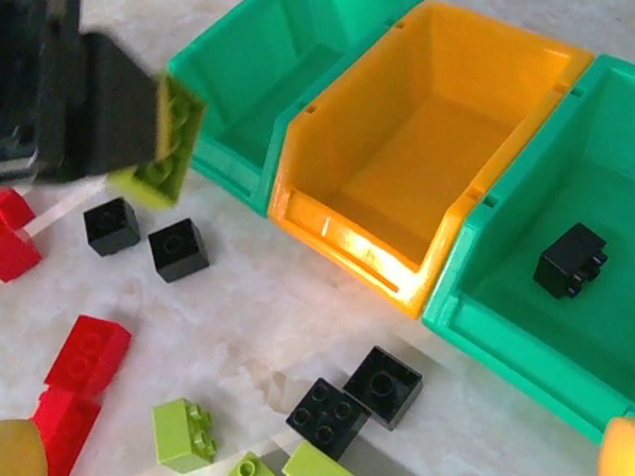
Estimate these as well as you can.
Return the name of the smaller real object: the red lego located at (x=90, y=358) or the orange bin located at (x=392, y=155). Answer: red lego
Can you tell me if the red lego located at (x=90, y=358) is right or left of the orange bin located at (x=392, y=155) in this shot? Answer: left
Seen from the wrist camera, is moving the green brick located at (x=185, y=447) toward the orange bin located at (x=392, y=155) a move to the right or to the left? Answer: right
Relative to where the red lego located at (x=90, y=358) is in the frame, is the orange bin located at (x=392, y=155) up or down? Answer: up
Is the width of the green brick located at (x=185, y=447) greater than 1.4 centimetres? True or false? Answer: True.
